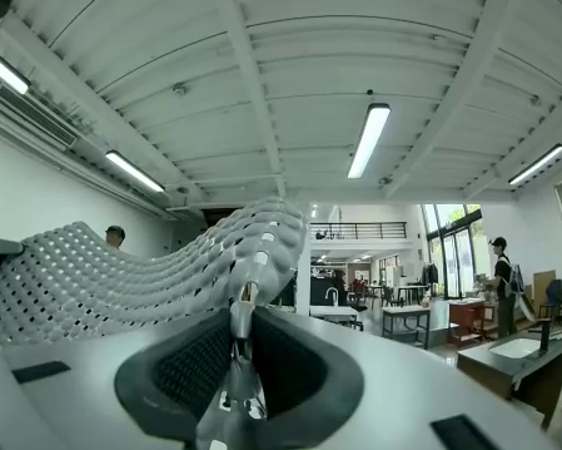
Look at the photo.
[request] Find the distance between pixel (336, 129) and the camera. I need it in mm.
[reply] 2090
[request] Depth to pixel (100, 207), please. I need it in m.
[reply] 2.564
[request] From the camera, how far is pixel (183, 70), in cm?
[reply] 123.6
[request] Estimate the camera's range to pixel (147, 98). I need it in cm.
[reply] 142.3
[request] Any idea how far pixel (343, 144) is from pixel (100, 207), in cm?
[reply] 427.8
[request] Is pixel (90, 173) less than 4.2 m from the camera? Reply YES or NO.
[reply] YES
